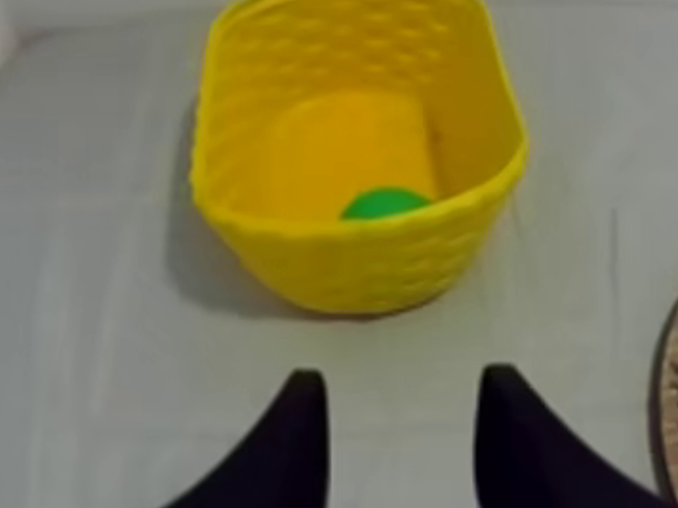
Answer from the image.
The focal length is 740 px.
real distance the spot at 40,392 to the yellow basket at 362,265: 24.5 cm
the spot at 166,44 distance from lens: 66.9 cm
further back: the yellow basket at 362,265 or the spot at 65,151: The spot at 65,151
Euclidean distance the spot at 65,151 to the spot at 29,92: 10.4 cm
nearest to cam (the spot at 404,96|the spot at 530,333): The spot at 530,333
the spot at 166,44 → the spot at 404,96 length: 24.7 cm
